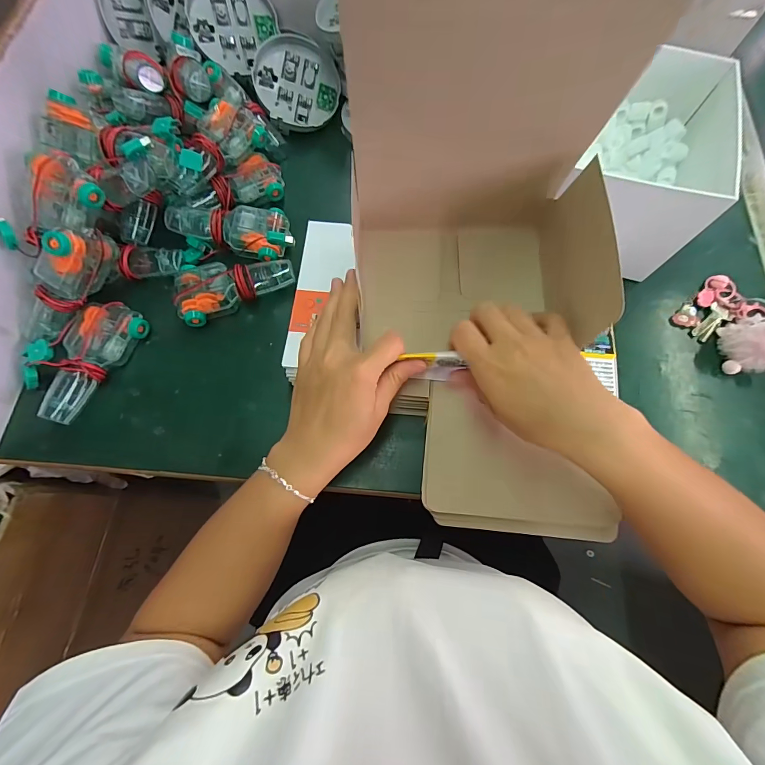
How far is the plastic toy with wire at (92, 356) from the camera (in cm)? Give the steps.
Edge pixels: (127, 306), (38, 417)
True size ≈ 13.8 cm
Size in the image = √((127 − 38)² + (417 − 306)²) = 142 px
Focal length ≈ 360 px
Distance from the camera = focal length × true size ÷ size in the image = 360 × 13.8 ÷ 142 = 35.0 cm
